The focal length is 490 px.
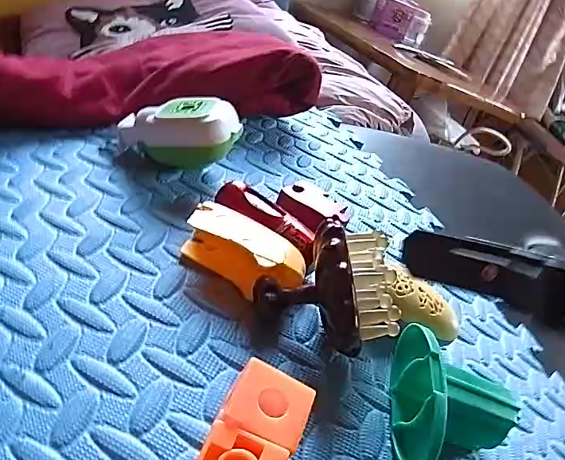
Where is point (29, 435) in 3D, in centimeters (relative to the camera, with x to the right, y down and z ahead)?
(-9.3, 7.2, 15.0)

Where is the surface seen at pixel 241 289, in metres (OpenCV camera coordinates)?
(-0.021, 0.031, 0.249)

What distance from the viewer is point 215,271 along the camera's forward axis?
0.848ft

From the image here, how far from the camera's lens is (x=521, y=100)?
1.66 metres

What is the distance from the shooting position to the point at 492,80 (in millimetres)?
1622

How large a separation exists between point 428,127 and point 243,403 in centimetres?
121.4

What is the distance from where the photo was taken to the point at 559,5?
4.809 ft

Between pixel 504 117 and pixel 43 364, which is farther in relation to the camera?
pixel 504 117

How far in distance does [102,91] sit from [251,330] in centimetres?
22.9

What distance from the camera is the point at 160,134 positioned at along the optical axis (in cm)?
30.5

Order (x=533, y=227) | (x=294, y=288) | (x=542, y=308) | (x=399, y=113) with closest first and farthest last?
(x=542, y=308)
(x=294, y=288)
(x=533, y=227)
(x=399, y=113)

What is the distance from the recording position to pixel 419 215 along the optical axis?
421mm

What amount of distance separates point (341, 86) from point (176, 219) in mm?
476

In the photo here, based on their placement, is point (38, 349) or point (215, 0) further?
point (215, 0)

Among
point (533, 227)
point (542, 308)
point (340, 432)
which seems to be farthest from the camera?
point (533, 227)

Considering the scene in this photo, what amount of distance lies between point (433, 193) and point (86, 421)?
1.386 feet

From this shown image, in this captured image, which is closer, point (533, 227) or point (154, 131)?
point (154, 131)

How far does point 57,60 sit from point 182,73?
0.343 feet

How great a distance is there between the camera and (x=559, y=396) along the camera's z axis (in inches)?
11.58

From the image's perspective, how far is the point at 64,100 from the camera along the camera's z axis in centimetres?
32.4

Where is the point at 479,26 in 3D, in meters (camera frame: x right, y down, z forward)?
(0.718, -0.773, 1.581)

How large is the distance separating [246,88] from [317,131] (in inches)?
4.27

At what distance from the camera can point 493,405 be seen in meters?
0.20
